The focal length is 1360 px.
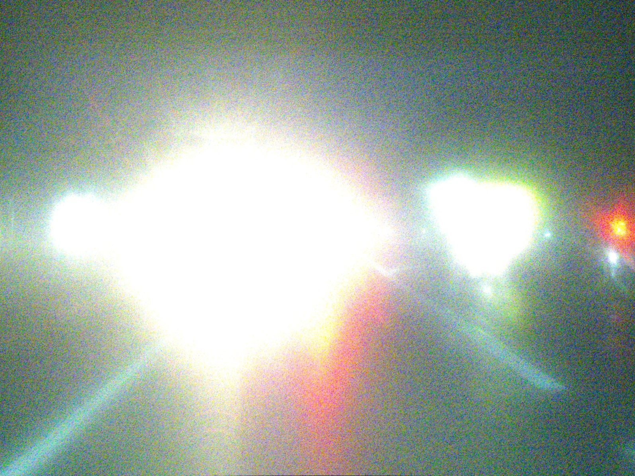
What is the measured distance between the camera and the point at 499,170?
5761 cm

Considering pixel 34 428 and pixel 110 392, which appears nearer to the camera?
pixel 34 428

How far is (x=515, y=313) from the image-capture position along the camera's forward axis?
5763 centimetres

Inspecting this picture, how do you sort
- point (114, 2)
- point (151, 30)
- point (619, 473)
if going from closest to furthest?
point (619, 473), point (114, 2), point (151, 30)

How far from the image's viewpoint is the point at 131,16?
90.9ft

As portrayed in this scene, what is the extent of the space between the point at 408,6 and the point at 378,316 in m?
5.46

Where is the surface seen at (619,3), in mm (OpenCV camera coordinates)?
(4953, -3818, 22269)

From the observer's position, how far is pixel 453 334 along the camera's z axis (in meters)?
57.9

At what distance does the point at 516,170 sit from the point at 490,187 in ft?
4.33

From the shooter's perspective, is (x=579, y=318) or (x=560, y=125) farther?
(x=560, y=125)

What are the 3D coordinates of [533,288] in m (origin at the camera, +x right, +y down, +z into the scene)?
(9.12, 2.11, 57.40)

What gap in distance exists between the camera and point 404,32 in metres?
26.0

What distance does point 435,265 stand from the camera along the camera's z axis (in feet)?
174

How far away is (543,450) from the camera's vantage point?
29.0 feet

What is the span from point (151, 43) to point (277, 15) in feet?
15.2

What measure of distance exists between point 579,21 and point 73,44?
1191 cm

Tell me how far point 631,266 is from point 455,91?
18936 millimetres

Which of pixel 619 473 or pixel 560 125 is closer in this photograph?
pixel 619 473

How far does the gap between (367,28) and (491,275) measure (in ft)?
90.6

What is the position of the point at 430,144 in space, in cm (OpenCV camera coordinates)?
(553, -455, 6636)

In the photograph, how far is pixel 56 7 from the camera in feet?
82.9

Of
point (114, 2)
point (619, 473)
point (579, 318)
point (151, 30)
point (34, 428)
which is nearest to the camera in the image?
point (619, 473)

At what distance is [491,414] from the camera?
5245 centimetres
